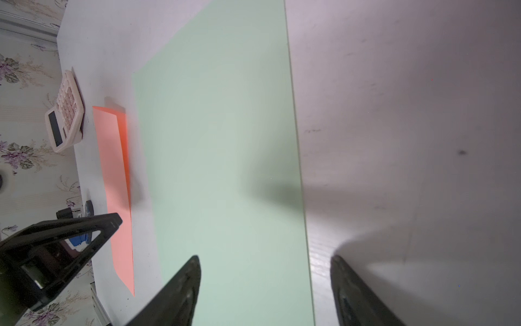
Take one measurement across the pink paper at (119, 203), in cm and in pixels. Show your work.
True span: about 30.1 cm
Endpoints: (107, 111), (132, 294)
Span in the image = sqrt((132 - 107)^2 + (294 - 111)^2) = 185 px
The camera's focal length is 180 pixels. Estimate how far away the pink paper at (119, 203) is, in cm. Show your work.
Distance from the camera = focal length * true span / span in the image = 180 * 30.1 / 185 = 29.3 cm
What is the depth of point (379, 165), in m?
0.081
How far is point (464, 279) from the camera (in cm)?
6.9
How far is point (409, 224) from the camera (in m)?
0.077
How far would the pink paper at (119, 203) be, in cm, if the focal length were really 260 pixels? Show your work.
Distance from the camera = focal length * true span / span in the image = 260 * 30.1 / 185 = 42.3 cm
